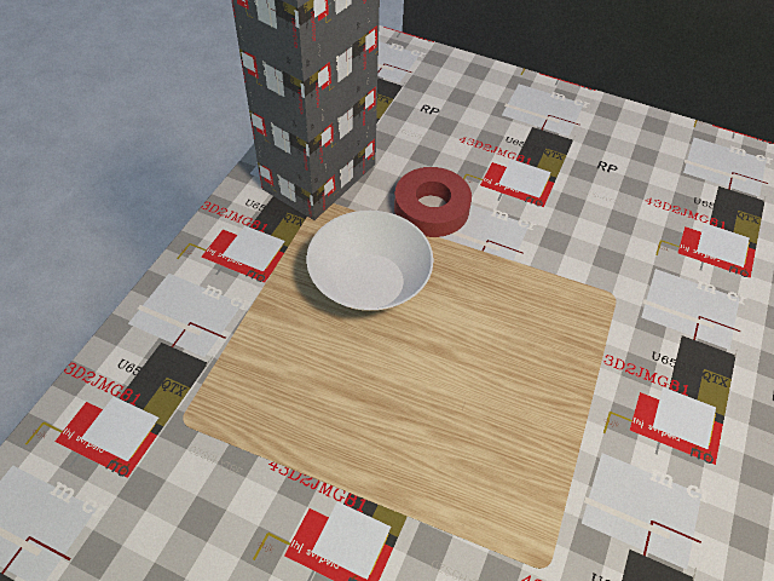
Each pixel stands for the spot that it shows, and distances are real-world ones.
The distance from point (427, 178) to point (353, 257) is 4.2 in.
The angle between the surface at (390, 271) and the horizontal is 0 degrees.
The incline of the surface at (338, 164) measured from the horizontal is 90 degrees.
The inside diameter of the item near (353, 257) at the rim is 3.9 in.
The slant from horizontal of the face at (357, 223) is 57 degrees.
